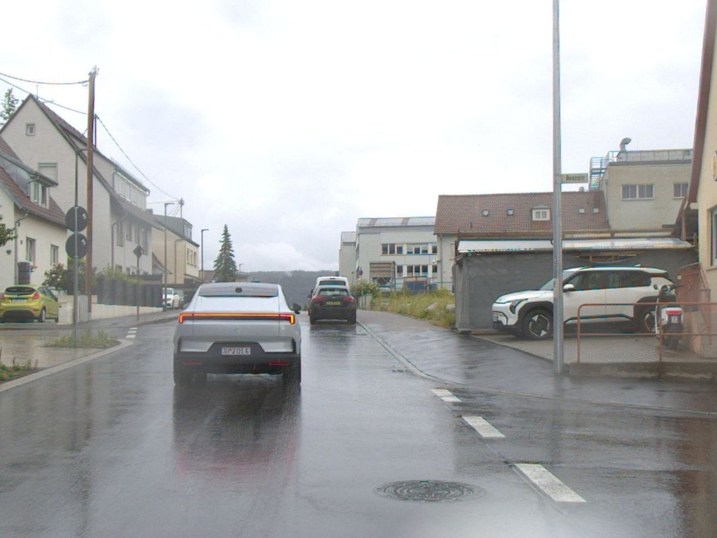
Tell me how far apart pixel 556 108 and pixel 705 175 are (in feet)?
30.8

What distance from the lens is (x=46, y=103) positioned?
59.3 metres

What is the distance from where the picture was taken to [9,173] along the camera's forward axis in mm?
44562

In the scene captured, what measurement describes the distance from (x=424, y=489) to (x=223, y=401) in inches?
281

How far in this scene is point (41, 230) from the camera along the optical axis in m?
46.2

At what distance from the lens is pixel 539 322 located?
22.1 meters

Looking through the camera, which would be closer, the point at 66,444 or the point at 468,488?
the point at 468,488

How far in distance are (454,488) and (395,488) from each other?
0.46 metres

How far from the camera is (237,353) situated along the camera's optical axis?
13947mm

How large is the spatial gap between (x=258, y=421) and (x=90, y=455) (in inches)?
219

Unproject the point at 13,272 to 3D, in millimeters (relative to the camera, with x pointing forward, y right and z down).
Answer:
(41593, -14961, 144)

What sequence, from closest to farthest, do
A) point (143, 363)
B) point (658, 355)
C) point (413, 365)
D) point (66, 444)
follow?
point (66, 444) → point (143, 363) → point (658, 355) → point (413, 365)

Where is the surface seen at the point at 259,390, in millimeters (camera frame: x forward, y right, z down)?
(14101, -1458, 1703)

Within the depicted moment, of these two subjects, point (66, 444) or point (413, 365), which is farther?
point (413, 365)

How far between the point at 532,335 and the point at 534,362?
19.4ft

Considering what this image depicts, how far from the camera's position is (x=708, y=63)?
22488mm

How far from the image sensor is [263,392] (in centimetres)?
1401

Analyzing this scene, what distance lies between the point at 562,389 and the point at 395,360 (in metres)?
5.16

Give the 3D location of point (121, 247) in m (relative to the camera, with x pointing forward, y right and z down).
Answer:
(62.78, -15.48, -1.35)

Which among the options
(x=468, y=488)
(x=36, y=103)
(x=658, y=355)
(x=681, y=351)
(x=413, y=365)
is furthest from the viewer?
(x=36, y=103)

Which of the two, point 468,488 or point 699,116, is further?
point 699,116

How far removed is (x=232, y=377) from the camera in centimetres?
1387

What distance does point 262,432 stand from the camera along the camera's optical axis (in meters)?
14.0
